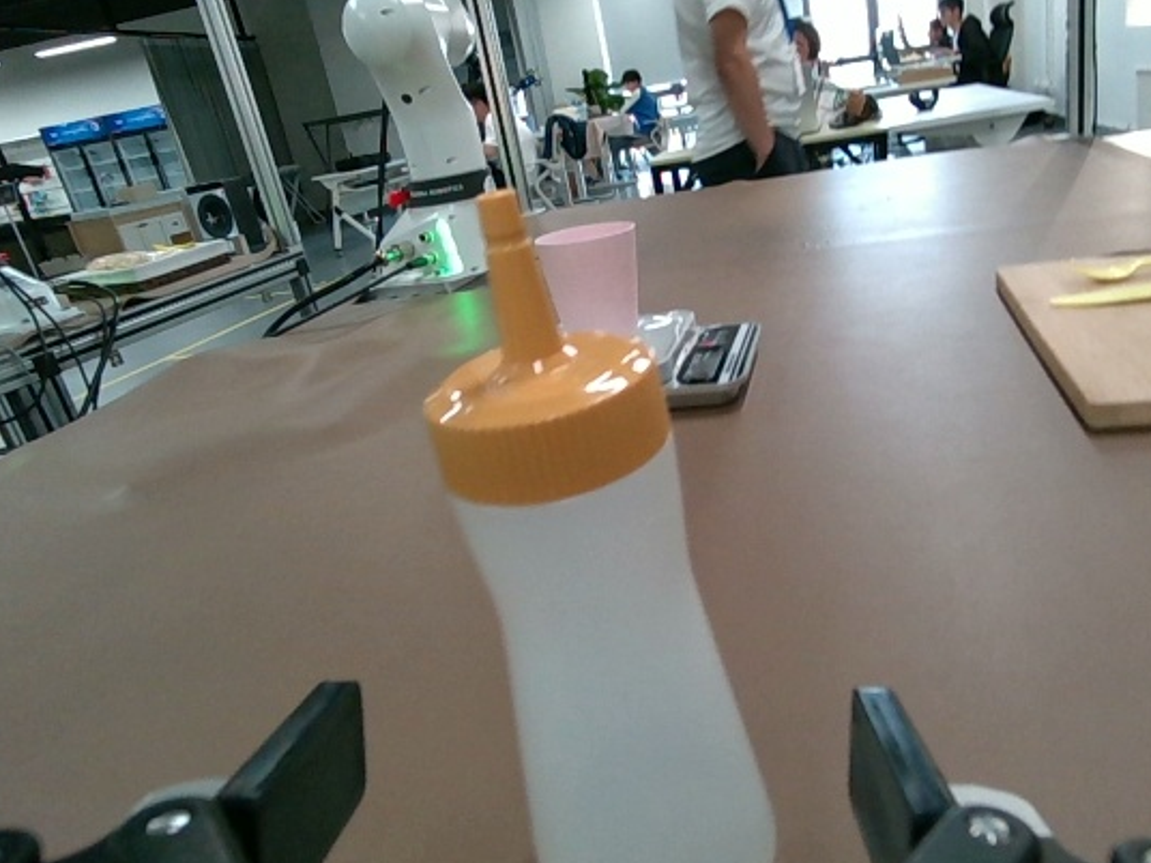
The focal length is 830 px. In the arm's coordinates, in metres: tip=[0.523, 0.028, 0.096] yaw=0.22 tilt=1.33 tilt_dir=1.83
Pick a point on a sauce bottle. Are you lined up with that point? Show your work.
Sauce bottle: at (589, 634)
Where the gripper would land if lowered vertically: below the image
Gap right in the image: about -0.007 m
Gap up in the image: about 0.021 m
Image right, in the arm's axes = (cos(yaw), sin(yaw)) = (cos(0.22), sin(0.22)) = (0.976, 0.218)
Image up, in the arm's axes = (-sin(yaw), cos(yaw)) = (-0.218, 0.976)
Move = gap right * image right + gap up * image up = -0.007 * (0.976, 0.218) + 0.021 * (-0.218, 0.976) = (-0.011, 0.019) m
Goal = tip + move = (0.523, 0.028) + (-0.011, 0.019) = (0.512, 0.047) m
Length of the move = sqrt((-0.011)^2 + 0.019^2) = 0.022 m
Lined up (within 0.02 m)? 0.022 >= 0.02, so no
